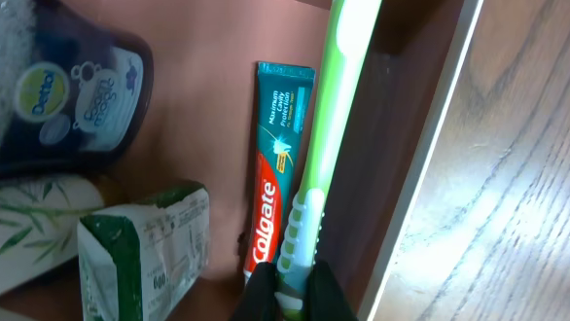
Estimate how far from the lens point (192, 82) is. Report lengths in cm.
20.0cm.
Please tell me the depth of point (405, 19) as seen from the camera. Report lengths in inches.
Close to 6.7in.
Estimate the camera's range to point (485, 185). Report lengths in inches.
7.7in.
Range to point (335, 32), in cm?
Roughly 7.0cm from the viewpoint.
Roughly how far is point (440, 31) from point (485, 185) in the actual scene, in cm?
Approximately 11.7cm.
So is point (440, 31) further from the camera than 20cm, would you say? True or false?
False.
